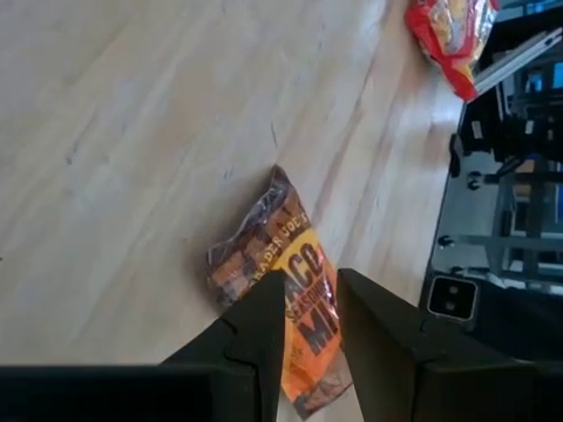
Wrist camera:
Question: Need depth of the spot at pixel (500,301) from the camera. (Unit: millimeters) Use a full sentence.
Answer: The distance from the camera to the spot at pixel (500,301) is 795 millimeters.

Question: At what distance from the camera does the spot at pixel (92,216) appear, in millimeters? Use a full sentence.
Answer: From where the picture was taken, the spot at pixel (92,216) is about 123 millimeters away.

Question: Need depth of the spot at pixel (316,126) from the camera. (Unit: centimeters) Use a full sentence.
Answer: The estimated depth of the spot at pixel (316,126) from the camera is 23.0 centimeters.

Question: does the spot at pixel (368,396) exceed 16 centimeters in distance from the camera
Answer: No

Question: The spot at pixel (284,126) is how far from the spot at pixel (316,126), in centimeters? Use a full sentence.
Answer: The estimated distance from the spot at pixel (284,126) to the spot at pixel (316,126) is 3.2 centimeters.

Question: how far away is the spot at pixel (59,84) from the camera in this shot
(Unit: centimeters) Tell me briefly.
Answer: The spot at pixel (59,84) sits 11.4 centimeters from the camera.

